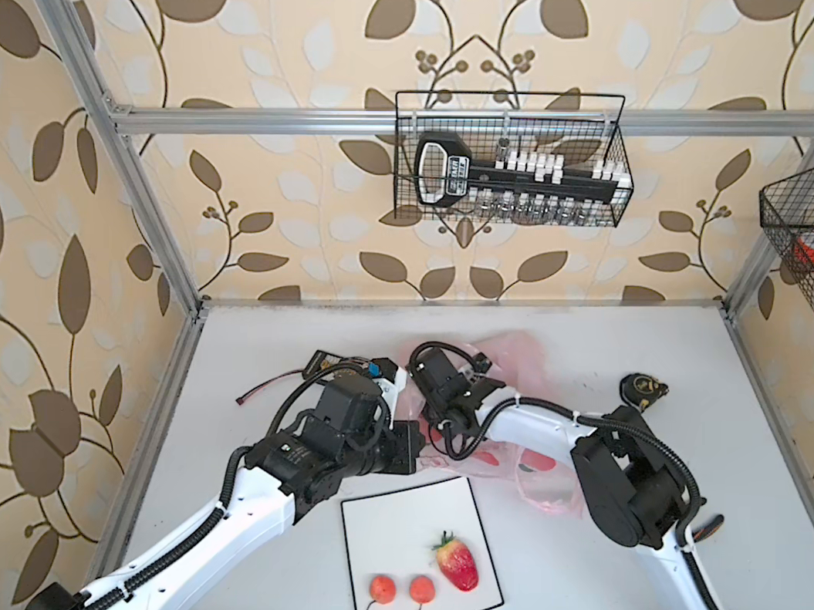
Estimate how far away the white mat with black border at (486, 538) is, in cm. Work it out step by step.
Edge pixels: (468, 473), (504, 602)
True size ≈ 20.4 cm
Apparent size = √((504 − 468)² + (602 − 473)²) = 134 px
Focal length ≈ 570 px
Depth = focal length × true size ÷ apparent size = 570 × 20.4 ÷ 134 = 86.8 cm
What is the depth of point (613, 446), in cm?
63.9
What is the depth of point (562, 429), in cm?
64.0
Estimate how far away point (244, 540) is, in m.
0.507
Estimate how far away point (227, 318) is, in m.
1.226
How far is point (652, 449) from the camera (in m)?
0.615
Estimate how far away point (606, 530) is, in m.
0.634
